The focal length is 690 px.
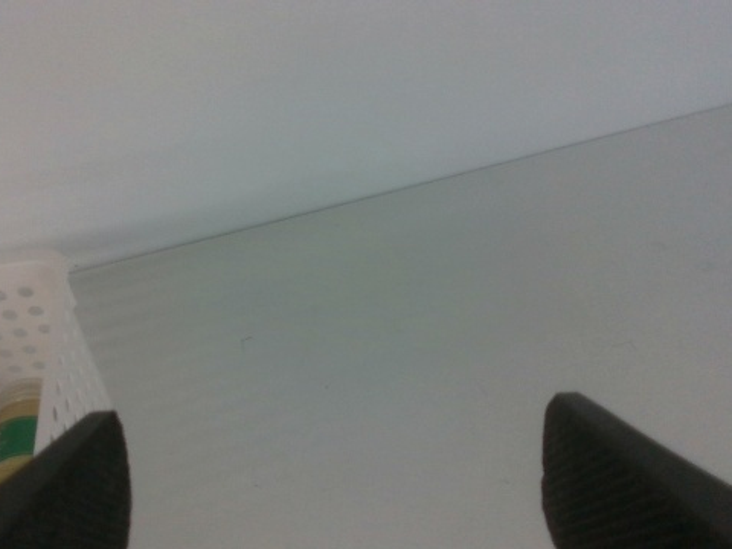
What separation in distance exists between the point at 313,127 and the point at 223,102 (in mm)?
78

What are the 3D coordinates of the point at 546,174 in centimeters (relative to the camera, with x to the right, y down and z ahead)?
(16.3, -9.0, 64.0)

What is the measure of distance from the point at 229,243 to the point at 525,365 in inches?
10.52

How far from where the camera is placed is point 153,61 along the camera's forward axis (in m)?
0.47

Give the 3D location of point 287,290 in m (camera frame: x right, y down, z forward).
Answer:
(-0.063, 0.013, 0.554)

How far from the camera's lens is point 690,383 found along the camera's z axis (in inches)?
18.98

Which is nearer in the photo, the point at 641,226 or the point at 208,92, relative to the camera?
the point at 208,92

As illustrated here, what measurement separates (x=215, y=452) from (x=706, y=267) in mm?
394

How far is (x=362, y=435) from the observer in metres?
0.46

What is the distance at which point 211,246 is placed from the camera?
594 millimetres

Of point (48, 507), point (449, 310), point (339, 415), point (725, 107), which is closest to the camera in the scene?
point (48, 507)

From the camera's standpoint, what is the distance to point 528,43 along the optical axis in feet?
1.86

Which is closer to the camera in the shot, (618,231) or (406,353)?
(406,353)

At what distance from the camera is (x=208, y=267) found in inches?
22.69

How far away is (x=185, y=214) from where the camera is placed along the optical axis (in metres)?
0.57

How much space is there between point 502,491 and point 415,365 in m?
0.11

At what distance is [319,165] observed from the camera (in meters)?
0.58
